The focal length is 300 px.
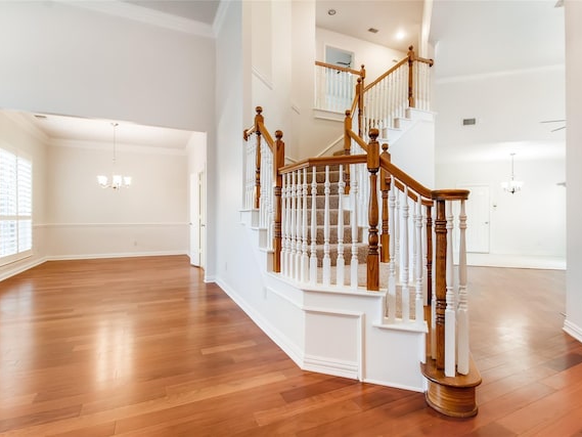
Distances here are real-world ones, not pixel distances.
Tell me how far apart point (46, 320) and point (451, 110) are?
796cm

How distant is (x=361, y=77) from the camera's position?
4721 millimetres

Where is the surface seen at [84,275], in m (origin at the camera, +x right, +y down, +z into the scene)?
(-3.66, 1.02, 5.34)

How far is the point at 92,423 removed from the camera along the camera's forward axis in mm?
1568

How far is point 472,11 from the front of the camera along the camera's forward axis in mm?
4549

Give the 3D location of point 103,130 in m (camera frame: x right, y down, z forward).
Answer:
(-3.96, -1.86, 6.37)

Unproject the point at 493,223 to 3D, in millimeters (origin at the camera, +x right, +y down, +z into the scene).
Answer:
(5548, 141, 8191)

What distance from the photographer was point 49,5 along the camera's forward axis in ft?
12.7

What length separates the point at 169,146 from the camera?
7.90m

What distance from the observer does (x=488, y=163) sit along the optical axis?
8.25 m

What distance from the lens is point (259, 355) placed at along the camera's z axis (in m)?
2.34

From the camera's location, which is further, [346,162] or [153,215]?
[153,215]

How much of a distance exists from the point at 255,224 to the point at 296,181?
784 millimetres

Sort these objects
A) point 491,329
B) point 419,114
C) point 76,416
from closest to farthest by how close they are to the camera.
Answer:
point 76,416
point 491,329
point 419,114

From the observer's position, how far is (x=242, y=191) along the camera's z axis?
3.48m

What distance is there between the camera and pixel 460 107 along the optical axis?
265 inches

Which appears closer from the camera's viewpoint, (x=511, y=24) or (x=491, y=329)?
(x=491, y=329)

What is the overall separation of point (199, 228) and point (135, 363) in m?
4.14

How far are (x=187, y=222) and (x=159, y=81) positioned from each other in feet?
14.9

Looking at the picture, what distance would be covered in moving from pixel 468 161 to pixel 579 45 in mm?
6092

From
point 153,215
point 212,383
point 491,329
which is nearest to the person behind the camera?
point 212,383

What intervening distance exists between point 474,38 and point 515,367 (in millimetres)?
5555
